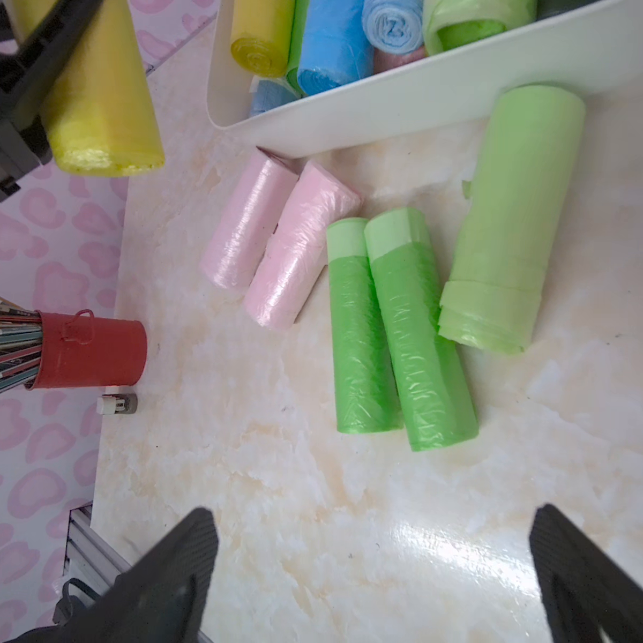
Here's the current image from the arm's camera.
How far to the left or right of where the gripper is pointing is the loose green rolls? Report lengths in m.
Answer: Best guess: 0.031 m right.
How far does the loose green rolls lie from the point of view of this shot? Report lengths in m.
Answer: Depth: 0.226 m.
